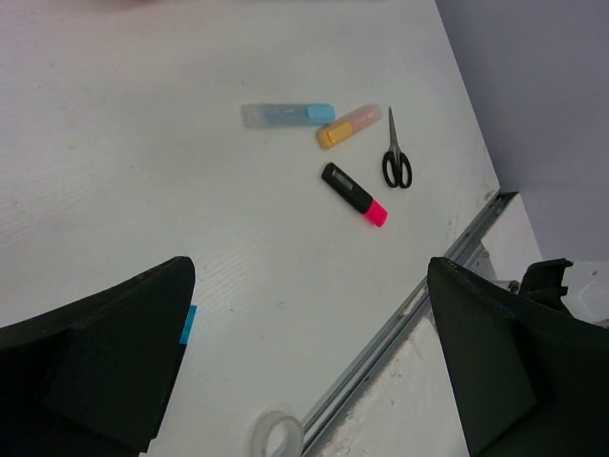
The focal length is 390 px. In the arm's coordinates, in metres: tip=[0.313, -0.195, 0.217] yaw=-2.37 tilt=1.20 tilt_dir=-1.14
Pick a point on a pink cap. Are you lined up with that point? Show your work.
Pink cap: pixel (376, 215)
Where the gripper would land if lowered straight down: (138, 280)
Offset right in the picture ≈ 0.268 m
Offset up in the picture ≈ 0.085 m
Picture right, in the arm's axes = (cos(yaw), sin(yaw)) = (cos(-2.37), sin(-2.37)) = (-0.717, -0.697)
Picture up, in the arm's axes = (-sin(yaw), cos(yaw)) = (0.697, -0.717)
Move = offset right × picture right + offset up × picture up = 0.268 × (-0.717, -0.697) + 0.085 × (0.697, -0.717) = (-0.133, -0.248) m
Goal = tip + move = (0.313, -0.195) + (-0.133, -0.248) = (0.180, -0.443) m
Length of the move = √((-0.133)² + (-0.248)²) = 0.281 m
Lined up (within 0.02 m)? 0.281 ≥ 0.02, so no
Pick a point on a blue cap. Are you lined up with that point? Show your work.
Blue cap: pixel (320, 115)
Where the gripper would land if lowered straight down: (138, 280)
Offset right in the picture ≈ 0.173 m
Offset up in the picture ≈ 0.188 m
Picture right, in the arm's axes = (cos(yaw), sin(yaw)) = (cos(-2.37), sin(-2.37)) = (-0.717, -0.697)
Picture up, in the arm's axes = (-sin(yaw), cos(yaw)) = (0.697, -0.717)
Move = offset right × picture right + offset up × picture up = 0.173 × (-0.717, -0.697) + 0.188 × (0.697, -0.717) = (0.007, -0.255) m
Goal = tip + move = (0.313, -0.195) + (0.007, -0.255) = (0.320, -0.450) m
Length of the move = √(0.007² + (-0.255)²) = 0.255 m
Lined up (within 0.02 m)? 0.255 ≥ 0.02, so no
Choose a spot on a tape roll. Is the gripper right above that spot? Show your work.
Tape roll: pixel (279, 427)
Where the gripper would land if lowered straight down: (138, 280)
Offset right in the picture ≈ 0.138 m
Offset up in the picture ≈ -0.139 m
Picture right, in the arm's axes = (cos(yaw), sin(yaw)) = (cos(-2.37), sin(-2.37)) = (-0.717, -0.697)
Picture up, in the arm's axes = (-sin(yaw), cos(yaw)) = (0.697, -0.717)
Move = offset right × picture right + offset up × picture up = 0.138 × (-0.717, -0.697) + (-0.139) × (0.697, -0.717) = (-0.196, 0.003) m
Goal = tip + move = (0.313, -0.195) + (-0.196, 0.003) = (0.117, -0.192) m
Length of the move = √((-0.196)² + 0.003²) = 0.196 m
Lined up (within 0.02 m)? 0.196 ≥ 0.02, so no
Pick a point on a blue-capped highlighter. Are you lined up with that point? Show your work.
Blue-capped highlighter: pixel (259, 116)
Where the gripper would land if lowered straight down: (138, 280)
Offset right in the picture ≈ 0.099 m
Offset up in the picture ≈ 0.166 m
Picture right, in the arm's axes = (cos(yaw), sin(yaw)) = (cos(-2.37), sin(-2.37)) = (-0.717, -0.697)
Picture up, in the arm's axes = (-sin(yaw), cos(yaw)) = (0.697, -0.717)
Move = offset right × picture right + offset up × picture up = 0.099 × (-0.717, -0.697) + 0.166 × (0.697, -0.717) = (0.045, -0.188) m
Goal = tip + move = (0.313, -0.195) + (0.045, -0.188) = (0.358, -0.383) m
Length of the move = √(0.045² + (-0.188)²) = 0.193 m
Lined up (within 0.02 m)? 0.193 ≥ 0.02, so no
